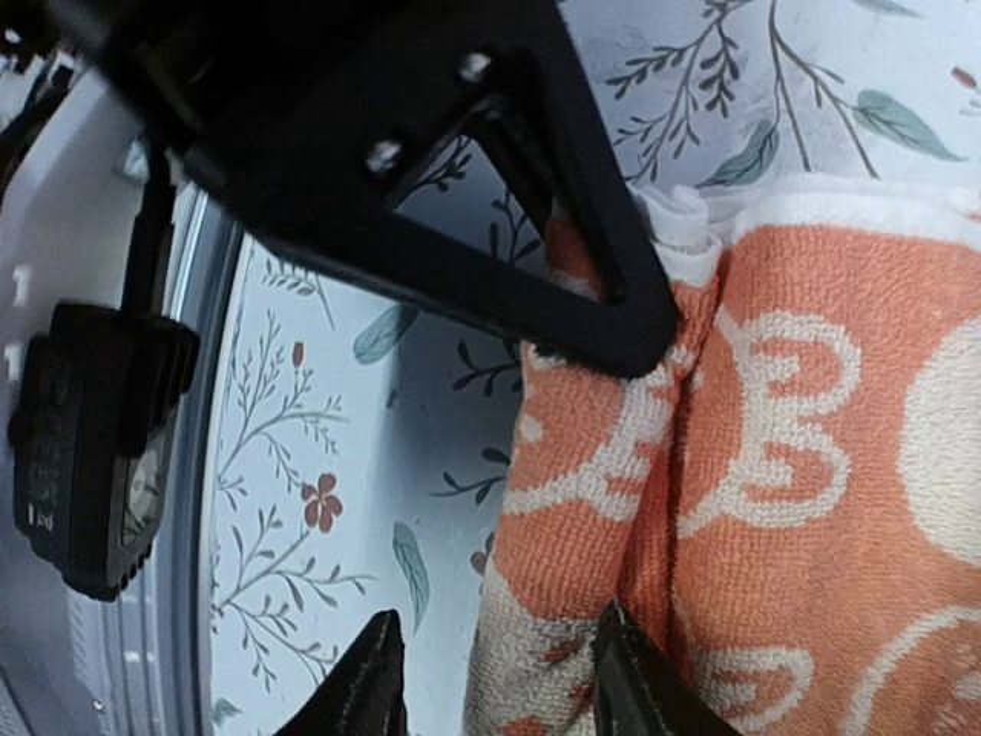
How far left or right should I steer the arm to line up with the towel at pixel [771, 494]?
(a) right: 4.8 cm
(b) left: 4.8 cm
(a)
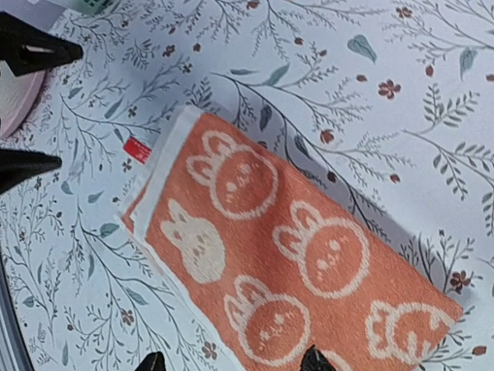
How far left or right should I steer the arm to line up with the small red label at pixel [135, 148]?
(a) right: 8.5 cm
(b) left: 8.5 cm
(b)
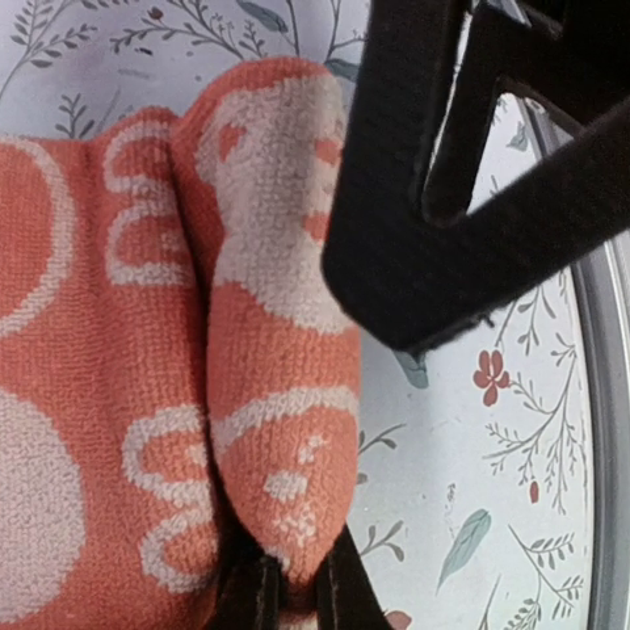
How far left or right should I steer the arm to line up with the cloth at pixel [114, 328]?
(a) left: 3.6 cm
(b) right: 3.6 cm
(a)
